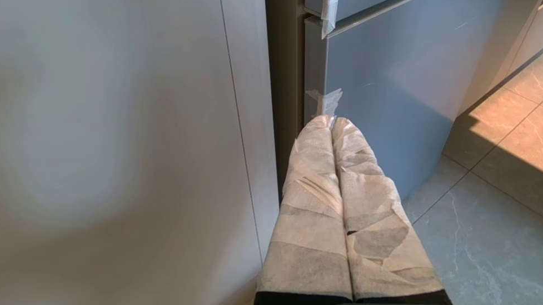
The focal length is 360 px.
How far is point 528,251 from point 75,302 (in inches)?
47.01

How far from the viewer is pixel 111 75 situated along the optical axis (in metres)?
0.414

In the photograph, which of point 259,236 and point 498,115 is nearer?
point 259,236

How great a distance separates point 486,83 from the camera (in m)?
1.348

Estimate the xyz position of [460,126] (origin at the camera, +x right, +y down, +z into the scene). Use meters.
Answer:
(0.767, -0.108, 1.446)

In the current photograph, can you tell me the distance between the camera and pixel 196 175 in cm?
59.7

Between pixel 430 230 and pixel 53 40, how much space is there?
1.113 m

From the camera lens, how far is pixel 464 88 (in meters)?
0.976

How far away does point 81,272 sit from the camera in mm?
563

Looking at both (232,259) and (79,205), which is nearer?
(79,205)

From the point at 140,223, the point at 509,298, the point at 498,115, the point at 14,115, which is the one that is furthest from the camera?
the point at 498,115

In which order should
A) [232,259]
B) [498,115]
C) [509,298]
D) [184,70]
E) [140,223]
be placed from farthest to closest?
[498,115], [509,298], [232,259], [140,223], [184,70]

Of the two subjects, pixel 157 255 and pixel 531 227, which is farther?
pixel 531 227

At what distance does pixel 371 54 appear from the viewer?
0.568 m

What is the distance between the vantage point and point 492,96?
61.54 inches

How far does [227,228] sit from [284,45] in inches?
15.06

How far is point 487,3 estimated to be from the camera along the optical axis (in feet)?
2.490

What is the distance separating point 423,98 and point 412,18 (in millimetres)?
272

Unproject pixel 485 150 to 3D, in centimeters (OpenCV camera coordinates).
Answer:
(81.7, -1.0, 135.3)

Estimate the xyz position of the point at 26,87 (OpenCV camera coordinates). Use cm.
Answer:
(-23.5, -6.3, 36.9)

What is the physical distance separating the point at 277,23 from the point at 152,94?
0.210m

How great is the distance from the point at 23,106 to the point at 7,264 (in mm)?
223

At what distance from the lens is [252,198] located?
741mm
